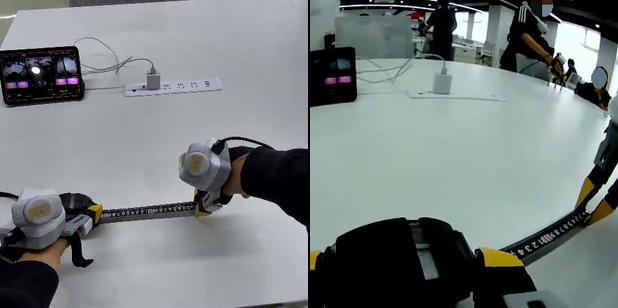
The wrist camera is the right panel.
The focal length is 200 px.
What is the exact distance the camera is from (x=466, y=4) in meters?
5.248

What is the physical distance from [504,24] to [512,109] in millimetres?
6131

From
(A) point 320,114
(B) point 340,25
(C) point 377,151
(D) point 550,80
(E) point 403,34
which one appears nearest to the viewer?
(C) point 377,151

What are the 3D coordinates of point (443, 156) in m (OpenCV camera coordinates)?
(-0.029, 0.004, 0.279)

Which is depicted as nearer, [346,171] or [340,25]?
[346,171]

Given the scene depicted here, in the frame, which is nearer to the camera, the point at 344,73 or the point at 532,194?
the point at 532,194

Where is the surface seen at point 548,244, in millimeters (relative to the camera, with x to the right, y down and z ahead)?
(97, 91, 181)

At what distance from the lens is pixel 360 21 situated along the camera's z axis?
775mm

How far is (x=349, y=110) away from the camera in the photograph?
1.102 feet

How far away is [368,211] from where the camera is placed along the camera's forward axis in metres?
0.173

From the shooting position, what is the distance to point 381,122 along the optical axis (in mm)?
320

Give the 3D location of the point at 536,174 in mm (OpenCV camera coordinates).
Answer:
(120, 31, 304)

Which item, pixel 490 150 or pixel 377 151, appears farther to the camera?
pixel 490 150

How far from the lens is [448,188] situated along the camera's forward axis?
0.231 meters

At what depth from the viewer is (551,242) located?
18.4 centimetres

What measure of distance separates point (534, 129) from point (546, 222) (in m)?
0.282

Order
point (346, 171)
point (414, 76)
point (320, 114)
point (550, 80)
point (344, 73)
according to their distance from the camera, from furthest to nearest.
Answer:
1. point (550, 80)
2. point (414, 76)
3. point (344, 73)
4. point (320, 114)
5. point (346, 171)

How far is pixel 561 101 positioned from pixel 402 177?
0.997m

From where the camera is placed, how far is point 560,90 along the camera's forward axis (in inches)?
52.59

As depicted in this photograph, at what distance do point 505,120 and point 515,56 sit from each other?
117.0 cm

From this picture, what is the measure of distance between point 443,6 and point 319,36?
3236 millimetres

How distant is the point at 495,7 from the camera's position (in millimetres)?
4962

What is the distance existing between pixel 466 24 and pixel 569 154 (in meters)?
6.724
